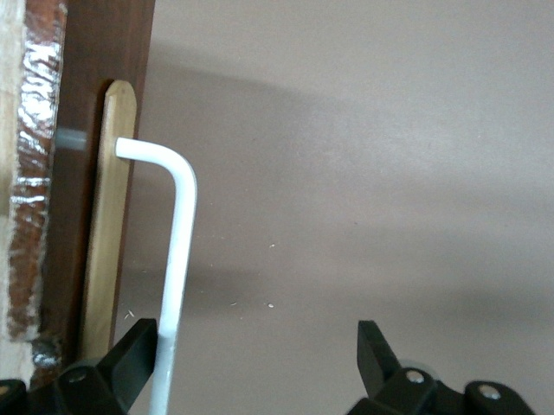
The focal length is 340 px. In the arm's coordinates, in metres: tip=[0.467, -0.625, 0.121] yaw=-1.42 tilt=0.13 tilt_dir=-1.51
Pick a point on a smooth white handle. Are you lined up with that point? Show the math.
Smooth white handle: at (177, 252)
Where the gripper would land: (249, 267)
Gap right in the picture ≈ -0.032 m
Gap up in the picture ≈ 0.051 m
Picture right, in the arm's axes = (cos(yaw), sin(yaw)) = (cos(-1.42), sin(-1.42)) = (0.150, -0.989)
Picture up, in the arm's axes = (-sin(yaw), cos(yaw)) = (0.989, 0.150)
Move = gap right × picture right + gap up × picture up = -0.032 × (0.150, -0.989) + 0.051 × (0.989, 0.150) = (0.046, 0.039) m
Target = tip + move = (0.467, -0.625) + (0.046, 0.039) = (0.513, -0.586) m
Distance to move = √(0.046² + 0.039²) = 0.060 m
Lined up (within 0.02 m)? 0.060 ≥ 0.02, so no
